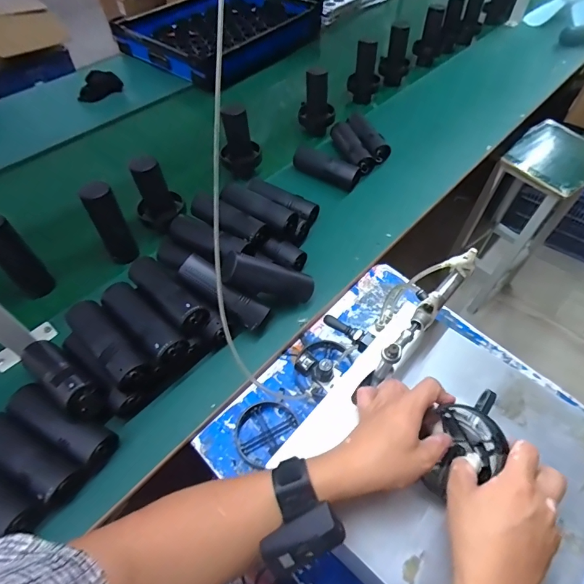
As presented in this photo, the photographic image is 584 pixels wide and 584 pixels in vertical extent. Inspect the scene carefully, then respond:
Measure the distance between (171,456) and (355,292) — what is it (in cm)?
43.9

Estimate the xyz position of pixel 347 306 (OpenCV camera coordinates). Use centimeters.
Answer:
(11.0, 2.9, 75.0)

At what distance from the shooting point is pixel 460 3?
1377mm

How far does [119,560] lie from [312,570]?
0.949 feet

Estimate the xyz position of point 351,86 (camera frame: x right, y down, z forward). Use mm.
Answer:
(182, -626, 1161)

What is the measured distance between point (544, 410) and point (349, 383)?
0.239 m

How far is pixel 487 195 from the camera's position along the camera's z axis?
129.1cm

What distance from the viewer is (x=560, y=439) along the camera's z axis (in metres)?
0.441

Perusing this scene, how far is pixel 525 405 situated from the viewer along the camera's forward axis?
0.465m

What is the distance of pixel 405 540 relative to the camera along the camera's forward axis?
1.259ft

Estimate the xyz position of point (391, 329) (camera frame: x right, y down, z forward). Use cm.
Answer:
(13.5, 5.2, 51.9)

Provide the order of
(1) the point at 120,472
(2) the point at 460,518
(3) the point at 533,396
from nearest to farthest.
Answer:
(2) the point at 460,518
(3) the point at 533,396
(1) the point at 120,472

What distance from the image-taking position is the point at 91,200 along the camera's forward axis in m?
0.678

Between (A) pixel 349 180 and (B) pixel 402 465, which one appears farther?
(A) pixel 349 180

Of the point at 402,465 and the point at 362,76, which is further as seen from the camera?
the point at 362,76

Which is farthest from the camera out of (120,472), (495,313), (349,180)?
(495,313)

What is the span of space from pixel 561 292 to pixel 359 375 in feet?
5.139

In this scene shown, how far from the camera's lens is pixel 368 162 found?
95.4cm

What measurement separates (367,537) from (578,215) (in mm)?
1867

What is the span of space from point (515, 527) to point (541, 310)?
162.5 cm

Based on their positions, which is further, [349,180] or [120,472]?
[349,180]

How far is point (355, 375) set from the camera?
1.588ft

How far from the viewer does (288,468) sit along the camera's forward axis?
366 millimetres
